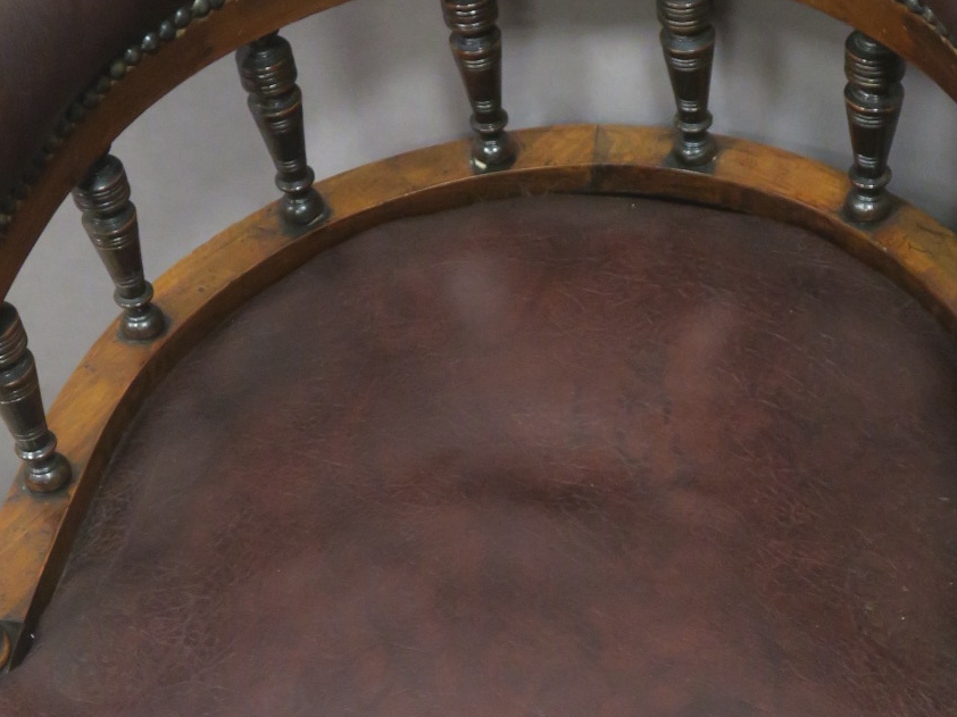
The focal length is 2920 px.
> Report the point-to-point distance between the brown leather seat cushion at (539, 678) and the curved horizontal rail at (438, 189). [m]
0.32 m
> Give the depth of the wooden tub chair at (531, 406) relative to the camera. [m]
1.26 m
